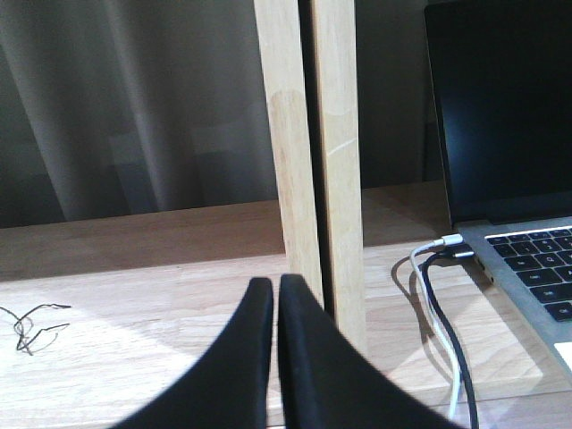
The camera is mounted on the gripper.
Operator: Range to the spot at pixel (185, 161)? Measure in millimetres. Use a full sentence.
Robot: The distance from the camera to the spot at pixel (185, 161) is 615 millimetres.
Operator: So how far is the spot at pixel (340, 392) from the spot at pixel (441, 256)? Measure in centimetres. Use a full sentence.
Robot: The estimated distance from the spot at pixel (441, 256) to the spot at pixel (340, 392) is 35.3 centimetres.
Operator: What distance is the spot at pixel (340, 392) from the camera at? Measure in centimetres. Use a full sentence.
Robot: The depth of the spot at pixel (340, 392) is 6.6 centimetres.
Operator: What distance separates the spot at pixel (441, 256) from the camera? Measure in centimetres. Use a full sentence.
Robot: The spot at pixel (441, 256) sits 39.1 centimetres from the camera.
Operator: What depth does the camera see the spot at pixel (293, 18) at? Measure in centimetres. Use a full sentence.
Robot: The camera sees the spot at pixel (293, 18) at a depth of 18.3 centimetres.
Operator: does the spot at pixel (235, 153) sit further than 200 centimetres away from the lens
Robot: No
